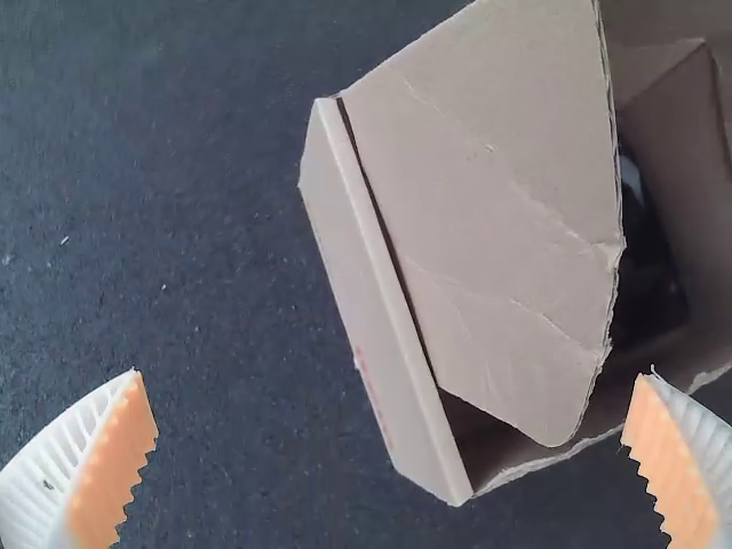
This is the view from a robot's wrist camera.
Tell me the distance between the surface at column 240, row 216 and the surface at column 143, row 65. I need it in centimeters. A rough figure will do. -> Best guess: 9 centimeters.
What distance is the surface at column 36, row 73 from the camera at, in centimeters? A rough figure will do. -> Close to 25 centimeters.
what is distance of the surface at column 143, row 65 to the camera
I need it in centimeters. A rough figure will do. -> The surface at column 143, row 65 sits about 26 centimeters away.
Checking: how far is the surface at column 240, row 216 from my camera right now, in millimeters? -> About 259 millimeters.
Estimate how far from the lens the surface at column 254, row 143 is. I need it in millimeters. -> Close to 265 millimeters.
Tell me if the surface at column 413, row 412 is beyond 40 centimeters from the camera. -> no
